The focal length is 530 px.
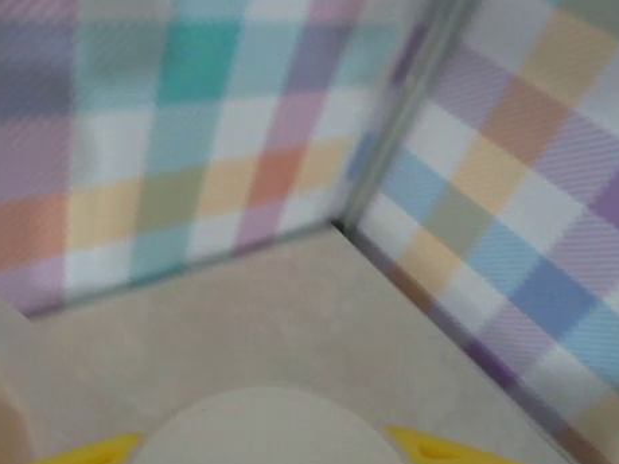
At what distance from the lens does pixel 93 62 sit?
455 millimetres

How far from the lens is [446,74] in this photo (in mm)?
796

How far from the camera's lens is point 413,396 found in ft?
2.284

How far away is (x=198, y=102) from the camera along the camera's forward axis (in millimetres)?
569

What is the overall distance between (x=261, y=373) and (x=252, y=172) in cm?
26.3

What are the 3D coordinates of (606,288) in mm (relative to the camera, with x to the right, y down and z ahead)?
(379, 74, 709)

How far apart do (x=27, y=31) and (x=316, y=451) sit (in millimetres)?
441

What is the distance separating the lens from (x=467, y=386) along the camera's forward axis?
74.4 centimetres

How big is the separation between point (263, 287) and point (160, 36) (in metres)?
0.379

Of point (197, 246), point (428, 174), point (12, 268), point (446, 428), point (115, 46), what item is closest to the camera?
point (115, 46)

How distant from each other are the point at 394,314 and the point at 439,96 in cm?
33.0

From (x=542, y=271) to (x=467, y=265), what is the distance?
11.2cm

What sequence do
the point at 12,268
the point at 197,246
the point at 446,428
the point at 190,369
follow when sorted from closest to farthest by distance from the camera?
1. the point at 12,268
2. the point at 190,369
3. the point at 446,428
4. the point at 197,246

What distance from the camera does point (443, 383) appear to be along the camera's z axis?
73.2 centimetres

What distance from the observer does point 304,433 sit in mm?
70

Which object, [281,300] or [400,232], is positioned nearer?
[281,300]

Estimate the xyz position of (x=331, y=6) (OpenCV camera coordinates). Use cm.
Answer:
(2.4, -25.4, 61.3)

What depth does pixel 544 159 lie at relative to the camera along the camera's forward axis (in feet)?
2.392

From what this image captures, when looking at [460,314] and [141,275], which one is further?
[460,314]

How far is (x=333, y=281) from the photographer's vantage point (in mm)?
816

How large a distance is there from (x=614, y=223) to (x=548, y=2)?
28.4 centimetres

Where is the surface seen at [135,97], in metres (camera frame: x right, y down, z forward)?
(-0.170, -0.131, 0.508)

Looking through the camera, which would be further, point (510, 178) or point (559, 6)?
point (510, 178)
